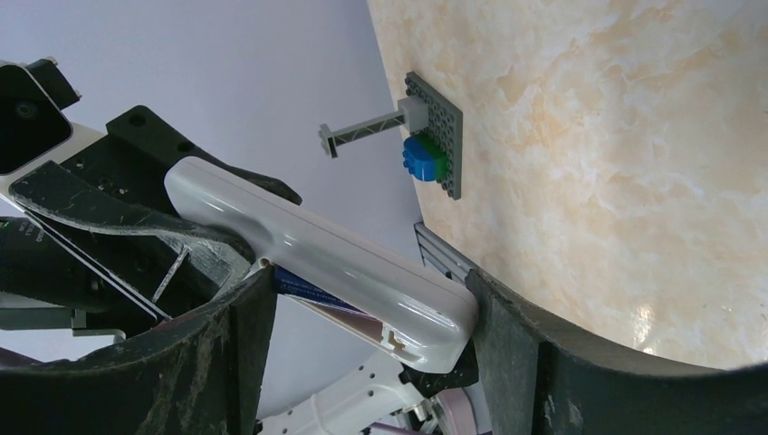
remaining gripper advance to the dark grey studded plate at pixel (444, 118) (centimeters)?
Around 30.3 centimeters
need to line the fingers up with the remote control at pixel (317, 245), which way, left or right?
Left
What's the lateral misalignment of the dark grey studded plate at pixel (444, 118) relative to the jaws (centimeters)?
7.4 centimeters right
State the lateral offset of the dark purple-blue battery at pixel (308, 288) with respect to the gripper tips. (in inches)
0.9 inches left
